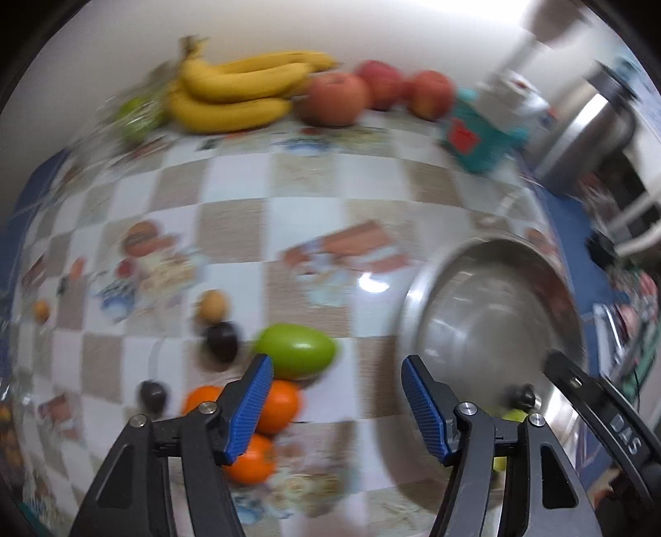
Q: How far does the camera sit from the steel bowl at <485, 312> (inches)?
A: 8.1
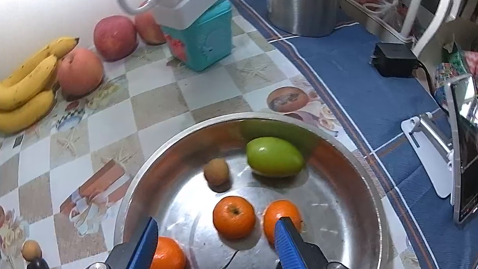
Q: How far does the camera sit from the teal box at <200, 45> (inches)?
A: 11.0
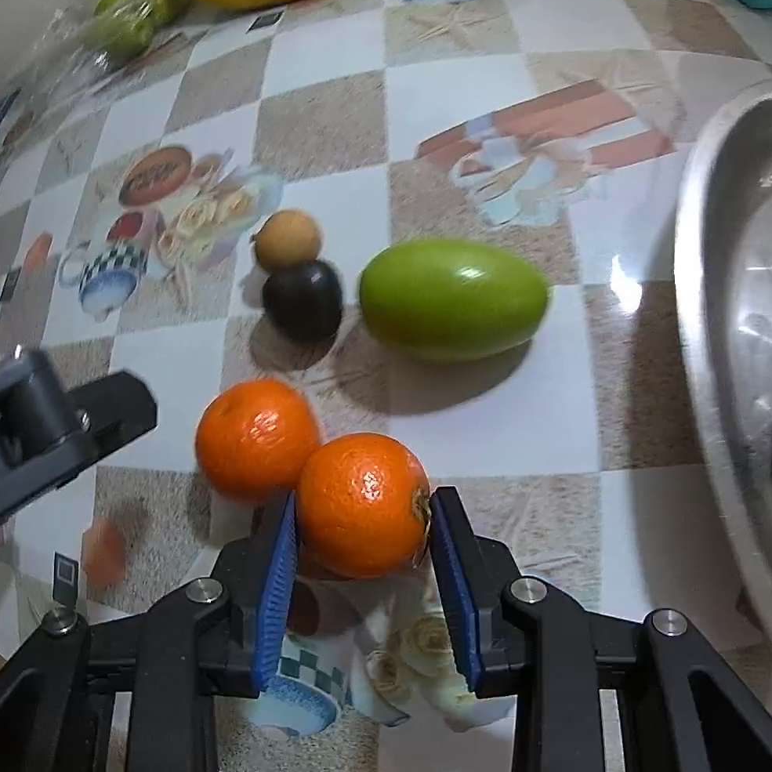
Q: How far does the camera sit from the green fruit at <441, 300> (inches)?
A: 5.1
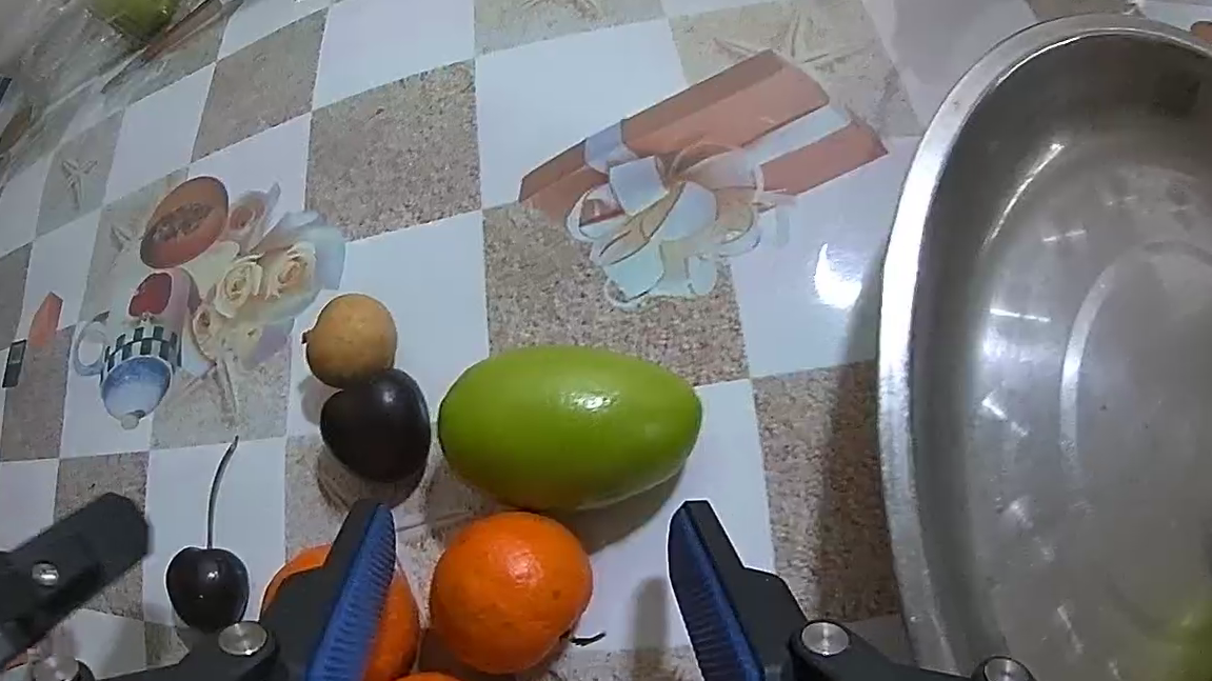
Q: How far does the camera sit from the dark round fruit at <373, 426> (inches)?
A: 6.1
